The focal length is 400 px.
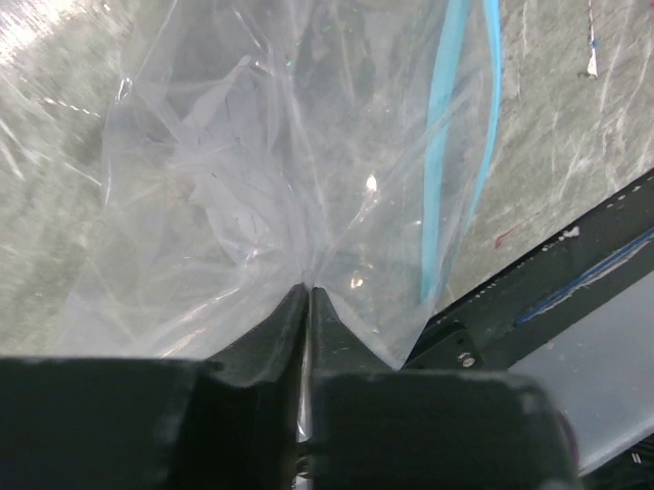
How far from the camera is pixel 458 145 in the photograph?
0.24 m

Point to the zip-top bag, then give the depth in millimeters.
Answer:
[235, 184], 210 millimeters

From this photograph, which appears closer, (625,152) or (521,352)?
(625,152)

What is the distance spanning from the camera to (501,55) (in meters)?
0.22

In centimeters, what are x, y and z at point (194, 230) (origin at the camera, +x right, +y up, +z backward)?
(-7.1, 0.9, -21.7)

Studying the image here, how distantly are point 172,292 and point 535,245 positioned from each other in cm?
27.0

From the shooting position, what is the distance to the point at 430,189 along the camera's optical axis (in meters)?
0.25

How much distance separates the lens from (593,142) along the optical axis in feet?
0.91

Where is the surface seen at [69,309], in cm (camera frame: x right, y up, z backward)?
(-14.3, -3.5, -22.2)

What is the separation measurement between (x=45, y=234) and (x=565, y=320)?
1.363ft

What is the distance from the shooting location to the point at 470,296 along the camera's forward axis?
32.3 centimetres

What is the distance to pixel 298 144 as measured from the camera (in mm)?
210

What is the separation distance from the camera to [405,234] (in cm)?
26.5

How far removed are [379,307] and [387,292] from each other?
0.55 inches

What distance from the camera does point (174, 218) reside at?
0.21m

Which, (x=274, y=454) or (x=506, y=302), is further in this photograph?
(x=506, y=302)

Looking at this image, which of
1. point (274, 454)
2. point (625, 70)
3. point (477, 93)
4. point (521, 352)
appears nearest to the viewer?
point (274, 454)

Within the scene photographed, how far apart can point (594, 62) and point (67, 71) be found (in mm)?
285
